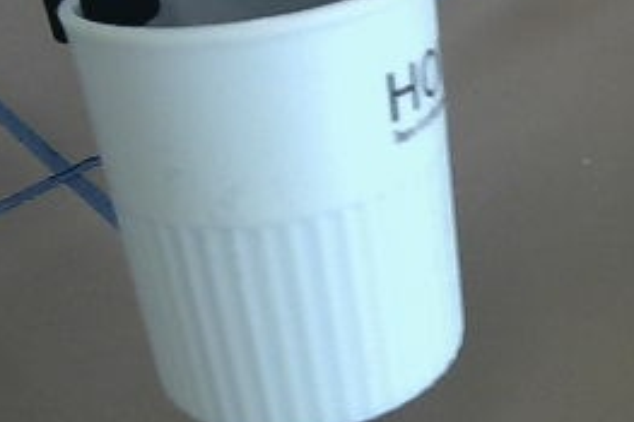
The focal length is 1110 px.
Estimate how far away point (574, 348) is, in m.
0.477
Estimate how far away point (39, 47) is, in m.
0.692
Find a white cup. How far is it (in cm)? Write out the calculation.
Pixel: (268, 121)
Endpoints: (116, 203), (449, 170)
Size in pixels = sqrt((449 - 116)^2 + (203 - 170)^2) = 335 px
Real size: about 7.5 cm
Depth = focal length * real size / size in pixels = 1110 * 7.5 / 335 = 24.9 cm
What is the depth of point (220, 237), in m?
0.238
